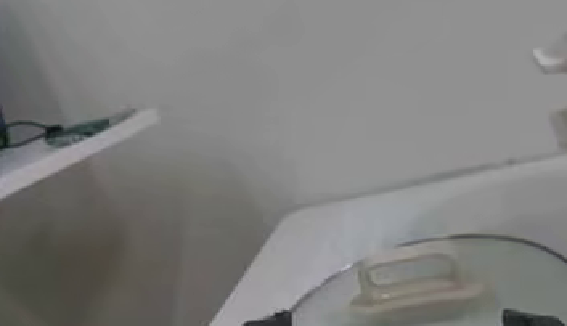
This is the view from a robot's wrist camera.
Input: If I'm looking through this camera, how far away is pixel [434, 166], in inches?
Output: 29.5 in
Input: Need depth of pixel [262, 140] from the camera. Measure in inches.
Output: 32.2 in
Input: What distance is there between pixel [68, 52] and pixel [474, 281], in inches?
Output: 28.1 in
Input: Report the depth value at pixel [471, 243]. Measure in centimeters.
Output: 53.6 cm
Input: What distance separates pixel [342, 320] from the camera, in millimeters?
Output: 484 mm
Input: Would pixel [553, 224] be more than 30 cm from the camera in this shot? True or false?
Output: True
